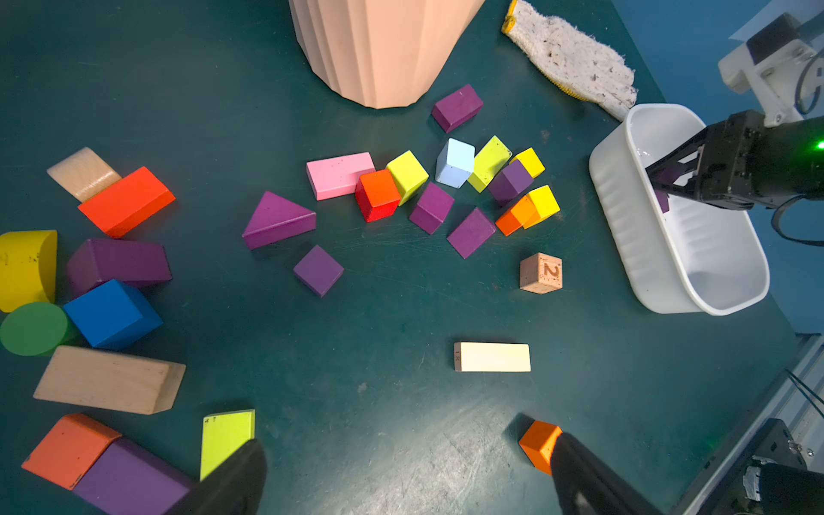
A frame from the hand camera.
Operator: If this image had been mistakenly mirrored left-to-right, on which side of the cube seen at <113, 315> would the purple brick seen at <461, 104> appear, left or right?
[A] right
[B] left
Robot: [B]
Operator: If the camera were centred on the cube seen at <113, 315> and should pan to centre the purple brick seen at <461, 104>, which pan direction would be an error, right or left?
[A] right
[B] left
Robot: [B]
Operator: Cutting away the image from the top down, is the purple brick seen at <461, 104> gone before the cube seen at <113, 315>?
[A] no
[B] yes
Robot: [B]
